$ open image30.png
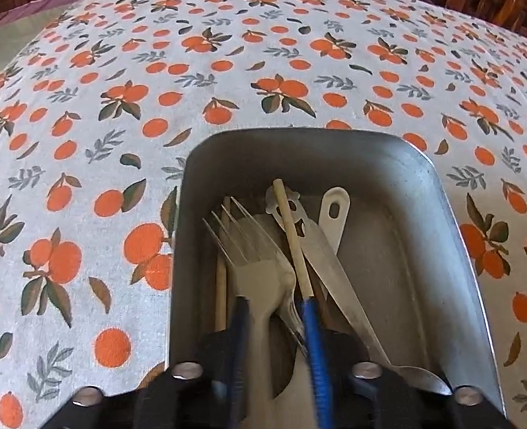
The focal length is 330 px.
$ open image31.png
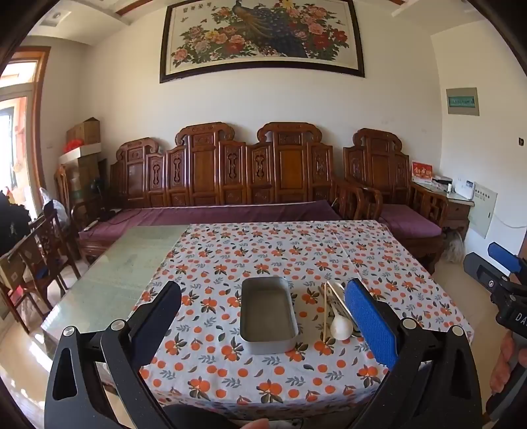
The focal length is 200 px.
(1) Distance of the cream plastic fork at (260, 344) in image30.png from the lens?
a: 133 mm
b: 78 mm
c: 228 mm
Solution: a
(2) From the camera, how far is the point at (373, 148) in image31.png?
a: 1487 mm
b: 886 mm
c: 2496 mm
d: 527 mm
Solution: a
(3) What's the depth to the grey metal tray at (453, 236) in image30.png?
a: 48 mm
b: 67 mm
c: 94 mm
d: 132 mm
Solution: d
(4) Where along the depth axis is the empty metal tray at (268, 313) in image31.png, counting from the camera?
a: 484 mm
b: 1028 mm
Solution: a
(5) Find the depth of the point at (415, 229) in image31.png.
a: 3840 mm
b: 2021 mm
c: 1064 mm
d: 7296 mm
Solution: c
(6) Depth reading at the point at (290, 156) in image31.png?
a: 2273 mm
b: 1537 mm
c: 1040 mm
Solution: b
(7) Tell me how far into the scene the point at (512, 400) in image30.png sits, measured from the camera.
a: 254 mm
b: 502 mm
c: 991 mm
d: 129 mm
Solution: d
